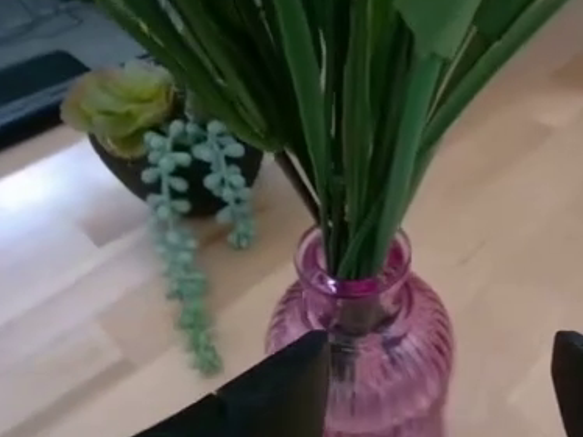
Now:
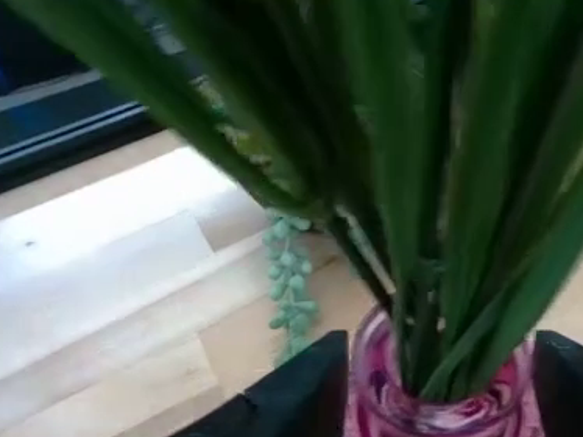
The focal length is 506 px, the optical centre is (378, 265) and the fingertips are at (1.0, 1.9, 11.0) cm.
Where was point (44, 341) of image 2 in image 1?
out of view
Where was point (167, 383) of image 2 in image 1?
[73, 364]
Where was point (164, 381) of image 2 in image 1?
[69, 364]
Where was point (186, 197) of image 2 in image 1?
[60, 202]
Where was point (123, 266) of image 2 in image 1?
[7, 272]
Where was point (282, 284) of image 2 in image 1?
[171, 262]
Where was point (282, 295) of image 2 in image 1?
[173, 271]
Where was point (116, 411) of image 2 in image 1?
[26, 397]
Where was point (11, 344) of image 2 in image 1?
out of view
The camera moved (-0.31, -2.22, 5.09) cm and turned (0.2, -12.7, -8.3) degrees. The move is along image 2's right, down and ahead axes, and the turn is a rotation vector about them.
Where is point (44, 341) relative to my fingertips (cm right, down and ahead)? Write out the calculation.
In image 1: out of view, so can't triangulate
Depth by eye ≈ 25.4 cm
Right of the camera ≈ -17.0 cm
Down from the camera ≈ 3.8 cm
From the fingertips = (right, down, depth) − fingertips = (-17.0, 3.8, 25.4) − (1.0, 1.9, 11.0) = (-18.0, 1.9, 14.4) cm
Would the fingertips close on that exact spot? no
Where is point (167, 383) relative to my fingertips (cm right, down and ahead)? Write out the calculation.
In image 1: (73, 364)
Lens distortion: small
Corrected for the turn = (73, 364) rotated by (-0.2, 12.7, 8.3) degrees = (200, 323)
Shift in y = 323 − 383 = -60 px
Pixels from centre = 323 − 265 = 58 px
Depth = (focal length × move down − pixels from centre × move ahead) ÷ shift = (506 × (-2.22) − 58 × 5.09) ÷ (-60) = (-1123.32 − 295.22) ÷ (-60) = -1418.54 ÷ (-60) = 23.6 cm
Right of the camera = (x − centre x) × depth ÷ focal length = (167 − 378) × 23.6 ÷ 506 = -9.8 cm
Down from the camera = (y − centre y) × depth ÷ focal length = (383 − 265) × 23.6 ÷ 506 = 5.5 cm
From the fingertips = (right, down, depth) − fingertips = (-9.8, 5.5, 23.6) − (1.0, 1.9, 11.0) = (-10.8, 3.6, 12.6) cm
Would the fingertips close on that exact spot? no
